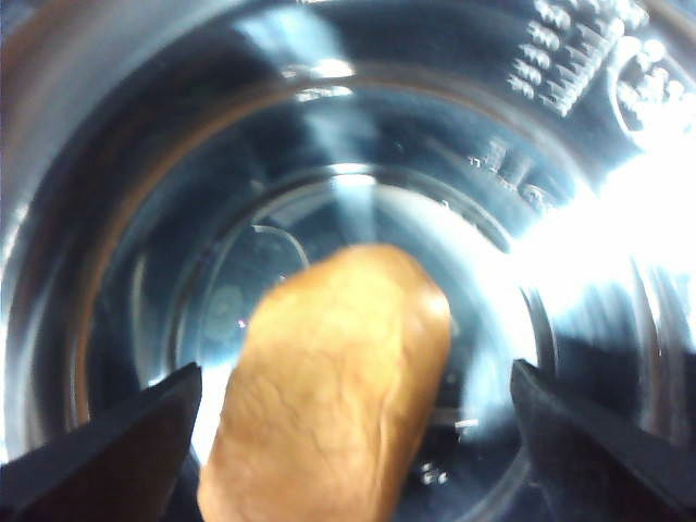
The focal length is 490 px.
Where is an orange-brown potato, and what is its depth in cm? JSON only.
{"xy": [332, 388], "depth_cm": 10.7}
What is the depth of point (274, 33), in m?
0.136
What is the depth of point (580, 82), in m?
0.112
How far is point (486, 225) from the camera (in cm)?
17.6
